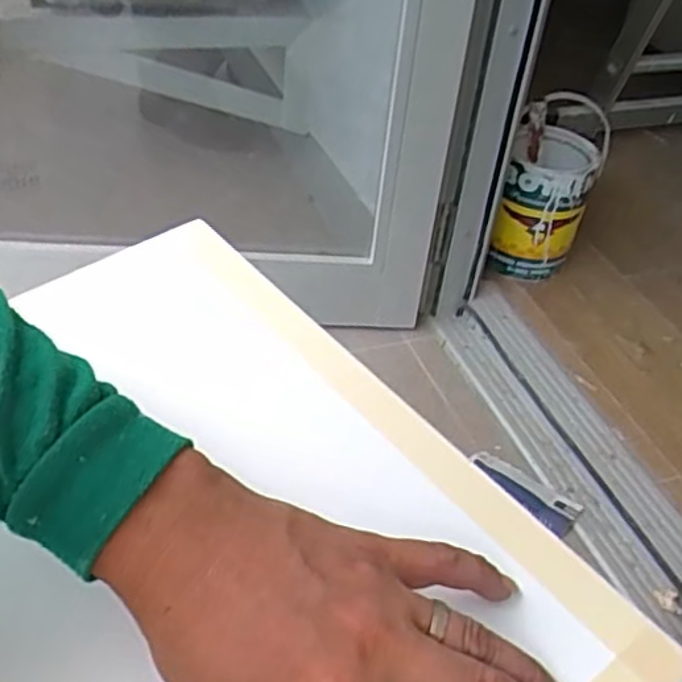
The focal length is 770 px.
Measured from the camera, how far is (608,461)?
0.972 metres

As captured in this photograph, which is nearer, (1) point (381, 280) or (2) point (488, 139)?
(2) point (488, 139)

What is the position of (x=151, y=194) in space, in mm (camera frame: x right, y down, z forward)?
(-339, -261, 1391)

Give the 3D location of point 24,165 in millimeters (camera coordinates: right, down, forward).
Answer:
(-566, -314, 1401)

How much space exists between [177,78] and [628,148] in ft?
2.877

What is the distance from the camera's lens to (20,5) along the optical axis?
1.219 metres

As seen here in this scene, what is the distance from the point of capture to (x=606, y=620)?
13.39 inches

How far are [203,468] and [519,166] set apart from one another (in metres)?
0.922

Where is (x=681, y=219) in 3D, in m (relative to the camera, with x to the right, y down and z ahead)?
(0.597, -0.213, 1.337)

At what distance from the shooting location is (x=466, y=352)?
3.845ft

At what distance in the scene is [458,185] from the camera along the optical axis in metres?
1.056

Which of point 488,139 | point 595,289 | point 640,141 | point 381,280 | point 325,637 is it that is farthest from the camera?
point 640,141

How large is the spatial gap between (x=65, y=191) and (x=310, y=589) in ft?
4.258

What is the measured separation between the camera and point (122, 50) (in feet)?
4.326

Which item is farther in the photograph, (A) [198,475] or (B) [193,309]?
(B) [193,309]

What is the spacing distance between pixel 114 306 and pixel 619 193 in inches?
44.95

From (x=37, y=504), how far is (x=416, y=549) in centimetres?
15.0

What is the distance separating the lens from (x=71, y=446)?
0.942 feet

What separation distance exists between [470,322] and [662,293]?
348 mm

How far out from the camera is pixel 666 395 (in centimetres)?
104.6

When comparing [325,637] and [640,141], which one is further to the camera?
[640,141]

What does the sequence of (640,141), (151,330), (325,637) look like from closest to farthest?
(325,637)
(151,330)
(640,141)

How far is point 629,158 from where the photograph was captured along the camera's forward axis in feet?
4.868
